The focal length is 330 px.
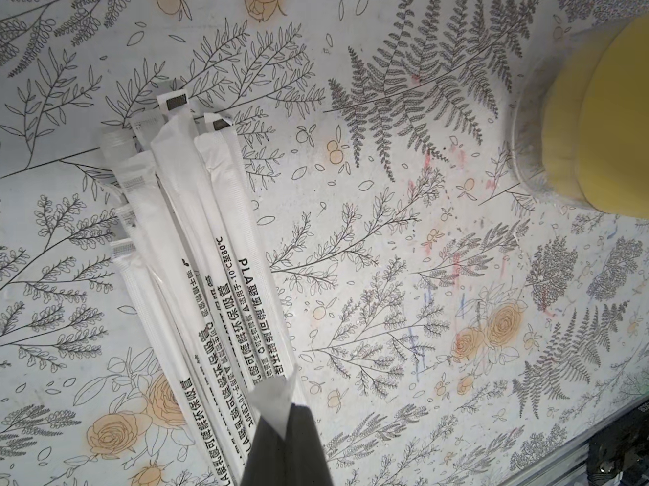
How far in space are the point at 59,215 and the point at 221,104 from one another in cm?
9.2

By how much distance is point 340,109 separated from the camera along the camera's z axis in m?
0.189

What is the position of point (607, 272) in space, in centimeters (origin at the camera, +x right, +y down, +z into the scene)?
(25.9, 2.5, 34.9)

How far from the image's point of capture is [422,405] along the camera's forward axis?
0.285m

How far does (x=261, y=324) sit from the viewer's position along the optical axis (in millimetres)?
190

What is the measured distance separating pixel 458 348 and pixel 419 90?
189 millimetres

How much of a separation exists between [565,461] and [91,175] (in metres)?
0.527

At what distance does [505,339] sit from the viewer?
309 millimetres

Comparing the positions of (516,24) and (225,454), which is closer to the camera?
(225,454)

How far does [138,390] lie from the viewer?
0.177m

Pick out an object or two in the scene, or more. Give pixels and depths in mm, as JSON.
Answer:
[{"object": "straws", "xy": [207, 254], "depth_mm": 166}, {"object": "yellow storage container", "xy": [642, 107], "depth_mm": 180}]

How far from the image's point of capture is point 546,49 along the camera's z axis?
0.243 m

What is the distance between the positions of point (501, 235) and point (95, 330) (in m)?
0.280

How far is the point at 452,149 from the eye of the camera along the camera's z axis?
0.231 m

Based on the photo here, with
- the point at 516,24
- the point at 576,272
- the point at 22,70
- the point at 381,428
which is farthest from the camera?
the point at 576,272

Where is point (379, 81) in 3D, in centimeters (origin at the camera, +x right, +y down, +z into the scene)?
(3.0, -8.7, 19.5)

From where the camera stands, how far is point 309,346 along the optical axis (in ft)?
0.725

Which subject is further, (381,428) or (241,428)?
(381,428)
